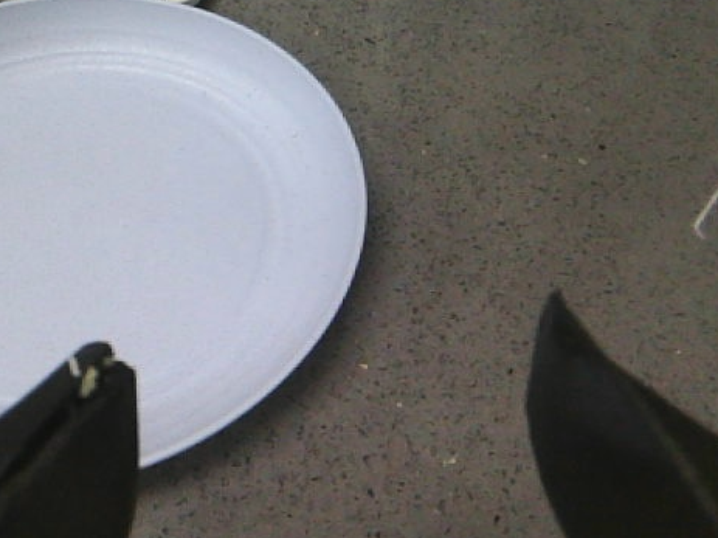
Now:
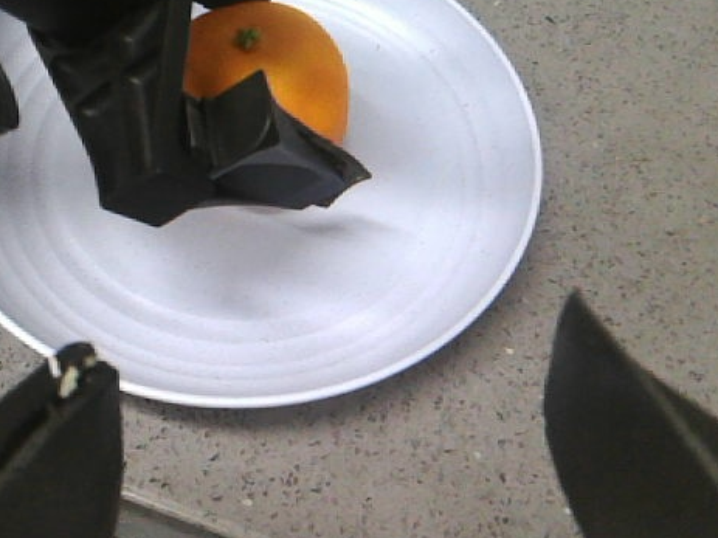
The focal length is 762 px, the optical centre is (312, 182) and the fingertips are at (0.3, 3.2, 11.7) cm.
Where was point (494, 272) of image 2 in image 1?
[332, 294]
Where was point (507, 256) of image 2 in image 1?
[342, 276]
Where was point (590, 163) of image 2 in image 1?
[421, 170]
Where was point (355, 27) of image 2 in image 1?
[180, 78]
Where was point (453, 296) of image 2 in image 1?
[301, 324]
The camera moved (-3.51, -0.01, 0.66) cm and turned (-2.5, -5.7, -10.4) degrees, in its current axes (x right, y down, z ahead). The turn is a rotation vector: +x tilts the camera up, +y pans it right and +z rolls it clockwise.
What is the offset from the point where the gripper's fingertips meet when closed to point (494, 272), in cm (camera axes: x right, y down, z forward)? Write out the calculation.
In image 1: (332, 294)
Lens distortion: small
With the camera's turn undone = (332, 294) rotated by (2.5, 5.7, 10.4) degrees = (390, 270)
Shift in x = 390 − 494 = -104 px
Pixels from centre = 390 − 312 = 78 px
Depth = (focal length × move right − pixels from centre × move ahead) / shift = (762 × (-3.51) − 78 × 0.66) / (-104) = (-2674.62 − 51.48) / (-104) = -2726.1 / (-104) = 26.2 cm
Right of the camera = (x − centre x) × depth / focal length = (494 − 312) × 26.2 / 762 = 6.3 cm
Down from the camera = (y − centre y) × depth / focal length = (272 − 182) × 26.2 / 762 = 3.1 cm
Offset = (right, down, depth) − fingertips = (6.3, 3.1, 26.2) − (0.3, 3.2, 11.7) = (6.0, -0.1, 14.5) cm
Between the fingers? no
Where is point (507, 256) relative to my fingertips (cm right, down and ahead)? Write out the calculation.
In image 1: (342, 276)
Lens distortion: small
With the camera's turn undone = (342, 276) rotated by (2.5, 5.7, 10.4) degrees = (403, 254)
Shift in x = 403 − 507 = -104 px
Pixels from centre = 403 − 312 = 91 px
Depth = (focal length × move right − pixels from centre × move ahead) / shift = (762 × (-3.51) − 91 × 0.66) / (-104) = (-2674.62 − 60.06) / (-104) = -2734.68 / (-104) = 26.3 cm
Right of the camera = (x − centre x) × depth / focal length = (507 − 312) × 26.3 / 762 = 6.7 cm
Down from the camera = (y − centre y) × depth / focal length = (256 − 182) × 26.3 / 762 = 2.6 cm
Offset = (right, down, depth) − fingertips = (6.7, 2.6, 26.3) − (0.3, 3.2, 11.7) = (6.4, -0.6, 14.6) cm
Between the fingers? no
